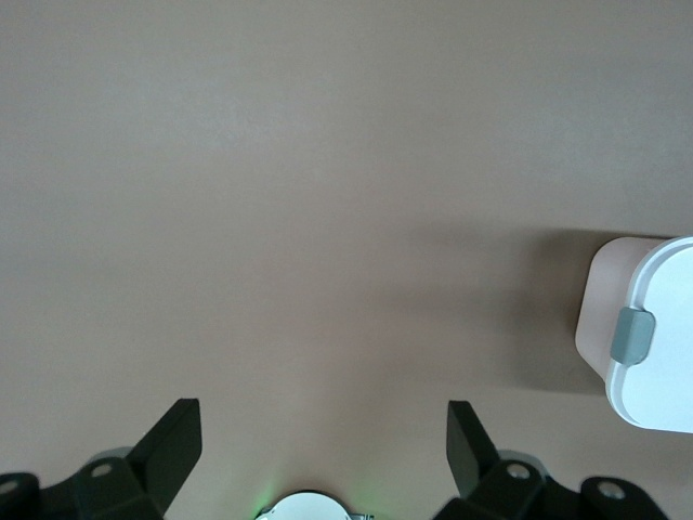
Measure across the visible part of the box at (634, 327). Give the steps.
Physical size ~ 22.9 cm
Endpoints: (634, 238), (634, 424)
Size in pixels = 424 - 238 = 186 px
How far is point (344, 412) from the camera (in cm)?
67.0
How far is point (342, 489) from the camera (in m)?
0.703
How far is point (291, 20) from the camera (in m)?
0.546
